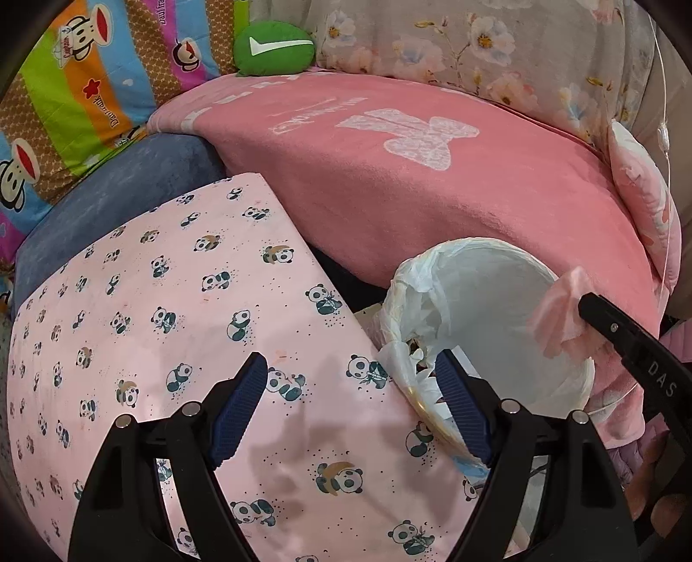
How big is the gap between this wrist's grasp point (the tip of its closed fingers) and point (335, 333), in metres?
0.10

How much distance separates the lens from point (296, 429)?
0.18 m

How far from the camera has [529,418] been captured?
0.06 m

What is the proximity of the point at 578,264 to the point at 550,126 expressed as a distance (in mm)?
679

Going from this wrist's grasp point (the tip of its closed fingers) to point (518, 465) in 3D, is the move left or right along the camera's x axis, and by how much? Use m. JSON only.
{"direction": "right", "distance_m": 0.044}

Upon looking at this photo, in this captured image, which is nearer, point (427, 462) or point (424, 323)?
point (427, 462)

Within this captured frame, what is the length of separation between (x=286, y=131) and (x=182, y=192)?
1.194ft

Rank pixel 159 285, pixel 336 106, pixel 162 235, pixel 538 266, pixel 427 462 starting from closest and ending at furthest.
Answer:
pixel 427 462
pixel 159 285
pixel 538 266
pixel 162 235
pixel 336 106

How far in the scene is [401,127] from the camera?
1.381 ft

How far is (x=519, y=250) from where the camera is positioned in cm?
28.3

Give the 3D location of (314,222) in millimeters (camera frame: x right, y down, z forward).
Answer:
(-72, -115, 491)

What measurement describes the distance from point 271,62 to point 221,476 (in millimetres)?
1231

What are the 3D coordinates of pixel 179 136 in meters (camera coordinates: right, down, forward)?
(-0.496, -0.422, 0.557)

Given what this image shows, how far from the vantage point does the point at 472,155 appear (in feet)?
1.24

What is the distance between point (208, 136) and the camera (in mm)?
511

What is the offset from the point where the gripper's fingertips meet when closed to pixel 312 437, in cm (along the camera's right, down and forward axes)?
(-3.0, 8.2, 4.6)

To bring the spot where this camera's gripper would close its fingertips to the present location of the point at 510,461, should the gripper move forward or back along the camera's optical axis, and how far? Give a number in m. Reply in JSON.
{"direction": "back", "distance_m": 0.081}

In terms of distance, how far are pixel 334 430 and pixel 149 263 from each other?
0.30m

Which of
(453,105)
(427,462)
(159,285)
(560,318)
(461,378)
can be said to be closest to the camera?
(461,378)

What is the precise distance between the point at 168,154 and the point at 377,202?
22.38 inches

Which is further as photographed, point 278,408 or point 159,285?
point 159,285

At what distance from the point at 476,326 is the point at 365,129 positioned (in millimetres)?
377

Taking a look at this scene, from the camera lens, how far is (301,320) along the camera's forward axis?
9.33 inches

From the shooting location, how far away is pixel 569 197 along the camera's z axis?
0.34 meters

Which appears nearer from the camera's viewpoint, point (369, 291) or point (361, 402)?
point (361, 402)

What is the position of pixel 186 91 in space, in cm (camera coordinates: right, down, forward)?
(-63.1, -73.4, 66.4)

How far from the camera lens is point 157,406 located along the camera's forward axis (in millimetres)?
175
